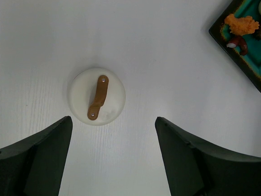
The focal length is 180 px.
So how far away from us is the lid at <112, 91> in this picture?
Looking through the camera, the lid at <112, 91> is about 0.32 meters away.
